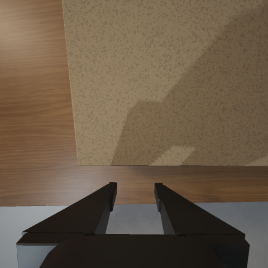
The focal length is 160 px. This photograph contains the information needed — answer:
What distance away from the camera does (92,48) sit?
10.8cm

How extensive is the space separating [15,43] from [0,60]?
0.072 feet

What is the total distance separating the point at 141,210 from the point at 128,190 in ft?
1.993

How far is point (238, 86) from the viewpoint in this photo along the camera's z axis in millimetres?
102

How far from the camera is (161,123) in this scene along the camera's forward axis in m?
0.112

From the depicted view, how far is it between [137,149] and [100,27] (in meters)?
0.083

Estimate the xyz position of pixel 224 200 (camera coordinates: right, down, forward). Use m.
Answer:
(0.094, 0.070, 0.167)

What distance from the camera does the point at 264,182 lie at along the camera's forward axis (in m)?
0.159

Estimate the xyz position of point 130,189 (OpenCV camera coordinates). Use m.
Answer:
(-0.003, 0.059, 0.175)

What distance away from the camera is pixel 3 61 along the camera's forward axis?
0.537 feet

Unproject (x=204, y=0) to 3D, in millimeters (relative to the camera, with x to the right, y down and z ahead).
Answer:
(42, -79, 96)

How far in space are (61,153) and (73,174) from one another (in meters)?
0.027

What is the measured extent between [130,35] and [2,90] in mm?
146

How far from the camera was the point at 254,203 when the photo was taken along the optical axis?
0.691 m

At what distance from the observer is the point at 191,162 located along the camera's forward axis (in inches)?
4.52

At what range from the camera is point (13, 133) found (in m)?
0.177

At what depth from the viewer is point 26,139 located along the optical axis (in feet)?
0.580
